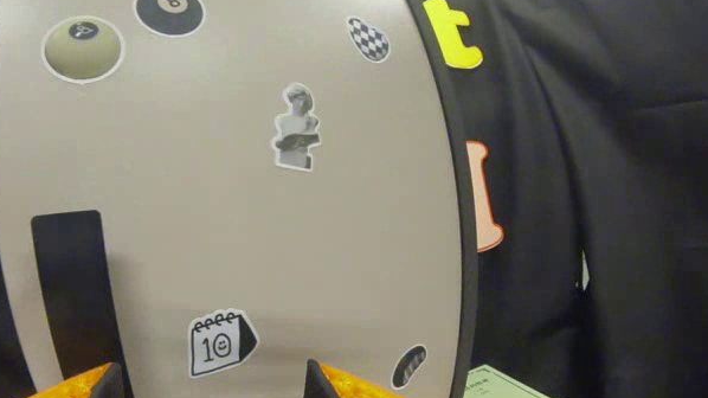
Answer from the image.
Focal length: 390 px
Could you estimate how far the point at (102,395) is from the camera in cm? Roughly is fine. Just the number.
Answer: 9
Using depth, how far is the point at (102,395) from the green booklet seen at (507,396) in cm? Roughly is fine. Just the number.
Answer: 71
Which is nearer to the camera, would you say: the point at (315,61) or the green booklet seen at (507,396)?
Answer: point at (315,61)
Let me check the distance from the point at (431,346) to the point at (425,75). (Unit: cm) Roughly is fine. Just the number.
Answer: 27
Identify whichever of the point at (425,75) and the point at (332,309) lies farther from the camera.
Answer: point at (425,75)
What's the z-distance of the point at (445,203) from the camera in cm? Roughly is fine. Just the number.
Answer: 33
